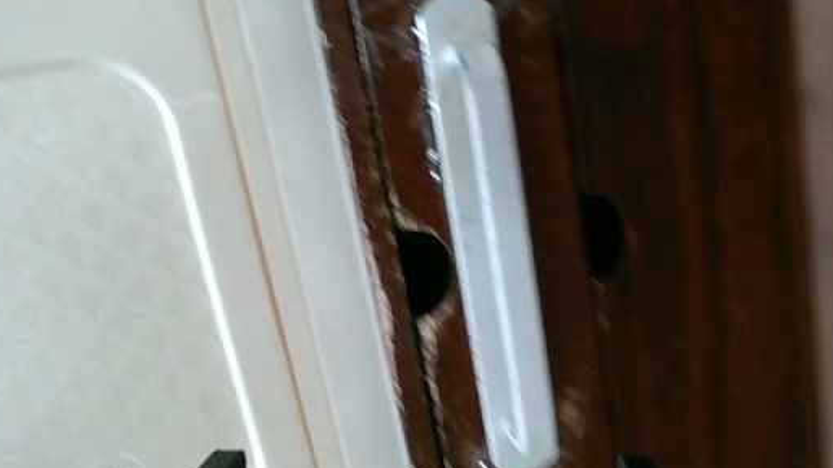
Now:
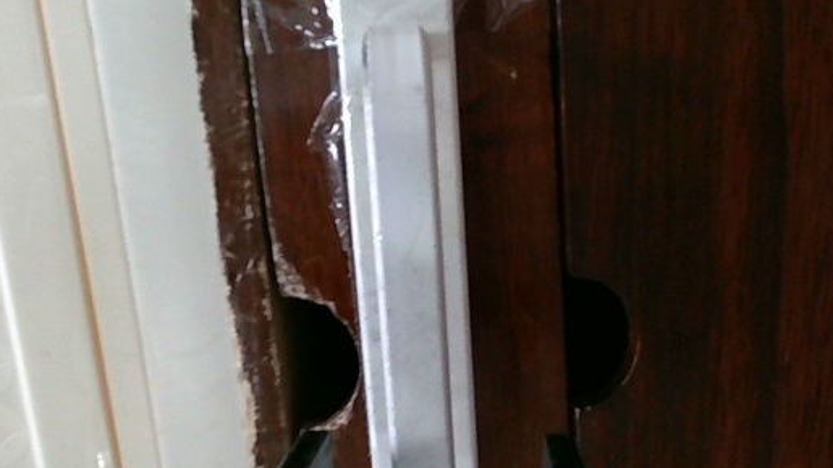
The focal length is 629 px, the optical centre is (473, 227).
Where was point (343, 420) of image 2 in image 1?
[447, 308]
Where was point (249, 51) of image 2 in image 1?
[367, 66]
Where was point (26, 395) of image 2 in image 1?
[221, 325]
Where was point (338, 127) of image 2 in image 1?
[428, 110]
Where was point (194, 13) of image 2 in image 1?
[329, 45]
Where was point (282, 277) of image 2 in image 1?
[400, 217]
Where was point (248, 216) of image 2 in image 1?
[373, 177]
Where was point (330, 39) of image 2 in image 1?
[417, 54]
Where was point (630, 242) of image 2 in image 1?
[619, 167]
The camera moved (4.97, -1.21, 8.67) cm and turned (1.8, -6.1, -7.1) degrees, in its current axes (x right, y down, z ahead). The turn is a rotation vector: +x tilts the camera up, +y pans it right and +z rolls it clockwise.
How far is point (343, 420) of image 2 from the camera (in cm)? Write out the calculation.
Same point in image 1: (447, 308)
Lens distortion: small
Corrected for the turn = (447, 308) rotated by (-1.8, 6.1, 7.1) degrees = (503, 328)
Shift in x = 503 - 343 = 160 px
Pixels from centre = 503 - 473 = 30 px
Depth = (focal length · move right - pixels from centre · move ahead) / shift = (629 · 4.97 - 30 · 8.67) / 160 = (3126.13 - 260.1) / 160 = 2866.03 / 160 = 17.9 cm
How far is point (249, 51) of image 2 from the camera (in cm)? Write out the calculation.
Same point in image 1: (367, 66)
Lens distortion: small
Corrected for the turn = (367, 66) rotated by (-1.8, 6.1, 7.1) degrees = (454, 81)
Shift in x = 454 - 249 = 205 px
Pixels from centre = 454 - 473 = -19 px
Depth = (focal length · move right - pixels from centre · move ahead) / shift = (629 · 4.97 - (-19) · 8.67) / 205 = (3126.13 - (-164.73)) / 205 = 3290.86 / 205 = 16.1 cm
